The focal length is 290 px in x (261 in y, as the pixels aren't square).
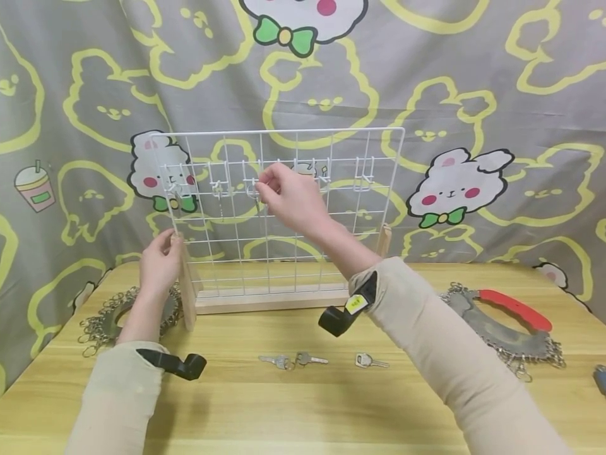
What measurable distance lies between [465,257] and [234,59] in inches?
26.55

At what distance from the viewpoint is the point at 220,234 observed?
652 mm

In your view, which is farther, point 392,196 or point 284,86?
point 392,196

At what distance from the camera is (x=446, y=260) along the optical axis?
729 mm

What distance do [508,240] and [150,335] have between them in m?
0.734

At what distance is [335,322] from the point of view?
296 millimetres

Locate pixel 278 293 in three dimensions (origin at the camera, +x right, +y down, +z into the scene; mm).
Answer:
(-49, 146, 580)

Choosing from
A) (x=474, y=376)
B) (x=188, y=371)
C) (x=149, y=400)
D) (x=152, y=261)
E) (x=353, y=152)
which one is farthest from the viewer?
(x=353, y=152)

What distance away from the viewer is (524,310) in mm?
569

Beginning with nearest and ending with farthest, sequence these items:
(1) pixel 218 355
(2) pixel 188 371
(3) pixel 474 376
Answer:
(3) pixel 474 376 < (2) pixel 188 371 < (1) pixel 218 355

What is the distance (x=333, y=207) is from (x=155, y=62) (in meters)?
0.427

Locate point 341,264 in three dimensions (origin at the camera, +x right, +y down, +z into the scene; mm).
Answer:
(41, 44, 320)

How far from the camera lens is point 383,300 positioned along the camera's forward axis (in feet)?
0.927

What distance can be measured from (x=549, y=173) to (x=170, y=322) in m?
0.771

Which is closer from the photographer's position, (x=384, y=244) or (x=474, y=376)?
(x=474, y=376)

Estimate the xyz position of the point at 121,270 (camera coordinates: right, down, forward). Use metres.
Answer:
(-0.431, 0.113, 0.672)

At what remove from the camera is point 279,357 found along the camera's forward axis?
482 mm

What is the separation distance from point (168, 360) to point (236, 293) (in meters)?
0.245

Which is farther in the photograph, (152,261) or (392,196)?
(392,196)

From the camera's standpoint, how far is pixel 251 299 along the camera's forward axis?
22.62 inches

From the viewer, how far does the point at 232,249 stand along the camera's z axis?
70.8cm

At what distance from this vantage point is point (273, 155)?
1.919 ft

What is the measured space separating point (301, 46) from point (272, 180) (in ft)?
0.931
